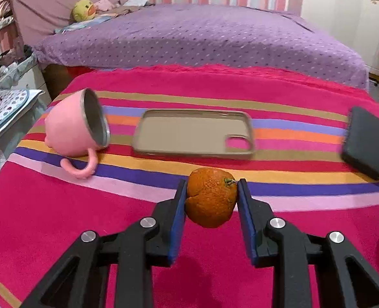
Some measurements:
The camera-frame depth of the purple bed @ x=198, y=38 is 0.784 meters.
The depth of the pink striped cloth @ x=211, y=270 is 0.144 meters.
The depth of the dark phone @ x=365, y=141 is 0.207 meters.
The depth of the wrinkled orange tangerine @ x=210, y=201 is 0.099 meters.
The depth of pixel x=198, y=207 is 0.100 meters.
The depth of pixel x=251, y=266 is 0.143 meters.
